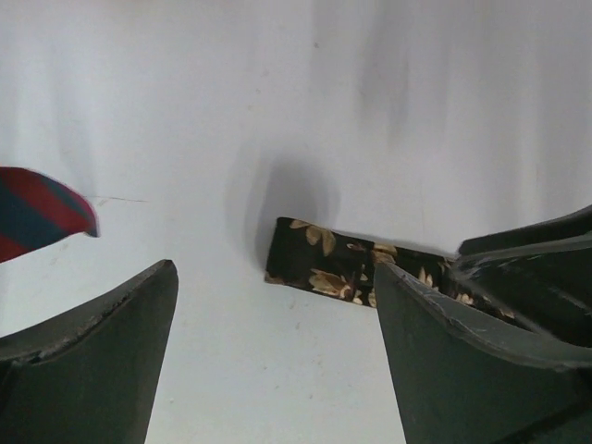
the spot at <335, 275> range from camera (mm): 280
depth at the spot at <164, 79> (mm): 272
the spot at <536, 292> distance from lens (mm): 226
deeper of the spot at <317, 302> and the spot at <190, 130>: spot at <317, 302>
the spot at <188, 337> distance from lens (mm): 281
the spot at <86, 60> observed depth (mm): 247
point-to-point distance the spot at <86, 60>–the spot at <536, 292> (mm): 305
the spot at <190, 130> → the spot at <317, 302> length (mm): 173
